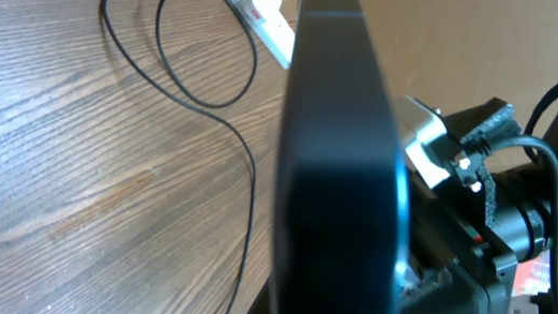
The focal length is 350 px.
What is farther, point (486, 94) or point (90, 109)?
point (486, 94)

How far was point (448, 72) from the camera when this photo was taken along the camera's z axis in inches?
34.21

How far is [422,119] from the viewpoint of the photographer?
173mm

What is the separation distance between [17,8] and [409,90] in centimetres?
85.8

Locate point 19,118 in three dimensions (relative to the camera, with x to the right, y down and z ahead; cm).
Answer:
(-24.7, -3.7, 34.8)

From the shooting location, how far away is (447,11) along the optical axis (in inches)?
32.10

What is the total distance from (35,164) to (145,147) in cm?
11.3

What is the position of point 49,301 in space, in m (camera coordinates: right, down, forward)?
(-0.221, 0.140, 0.351)

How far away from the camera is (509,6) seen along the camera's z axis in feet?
2.444

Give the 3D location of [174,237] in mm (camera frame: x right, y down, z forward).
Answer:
(-132, 102, 453)

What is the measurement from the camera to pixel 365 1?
0.913 m

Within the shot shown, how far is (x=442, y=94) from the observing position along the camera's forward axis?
0.903 meters

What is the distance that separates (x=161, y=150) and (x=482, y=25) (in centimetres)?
77.8

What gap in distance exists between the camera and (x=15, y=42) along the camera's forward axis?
1.157 feet

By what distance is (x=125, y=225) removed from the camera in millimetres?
411

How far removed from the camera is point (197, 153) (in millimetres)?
492

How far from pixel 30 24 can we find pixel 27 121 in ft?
0.328

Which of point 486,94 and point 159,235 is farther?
point 486,94

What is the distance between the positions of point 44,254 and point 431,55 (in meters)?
0.890

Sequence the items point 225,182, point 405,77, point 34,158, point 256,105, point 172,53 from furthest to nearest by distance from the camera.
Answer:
point 405,77
point 256,105
point 225,182
point 172,53
point 34,158

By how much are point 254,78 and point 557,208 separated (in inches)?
18.58

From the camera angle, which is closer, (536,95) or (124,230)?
(124,230)

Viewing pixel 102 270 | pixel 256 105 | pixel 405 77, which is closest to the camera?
pixel 102 270
